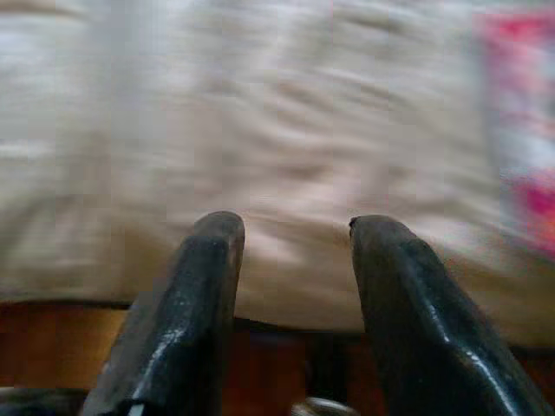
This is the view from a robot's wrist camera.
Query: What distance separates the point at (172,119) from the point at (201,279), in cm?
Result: ~26.3 cm
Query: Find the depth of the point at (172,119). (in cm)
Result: ~29.9 cm
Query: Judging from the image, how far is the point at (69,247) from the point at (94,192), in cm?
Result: ~5.5 cm
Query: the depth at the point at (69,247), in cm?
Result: ~29.4 cm
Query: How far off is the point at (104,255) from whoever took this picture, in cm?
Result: ~29.1 cm
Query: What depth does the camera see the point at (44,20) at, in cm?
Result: ~33.3 cm
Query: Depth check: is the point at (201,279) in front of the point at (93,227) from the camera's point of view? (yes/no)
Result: Yes
